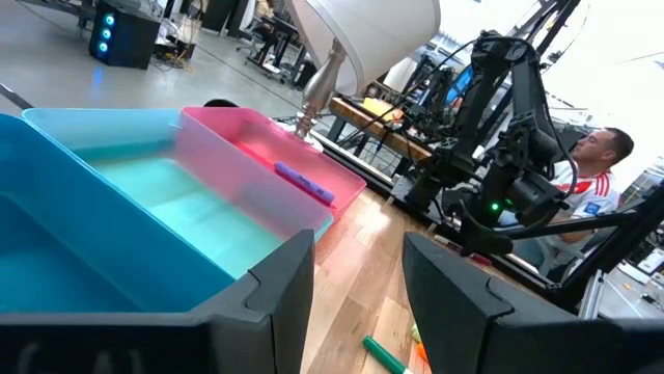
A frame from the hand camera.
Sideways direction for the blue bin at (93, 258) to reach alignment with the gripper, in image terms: right.
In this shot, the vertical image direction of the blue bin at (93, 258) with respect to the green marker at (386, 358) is up.
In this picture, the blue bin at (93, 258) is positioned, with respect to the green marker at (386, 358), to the left.
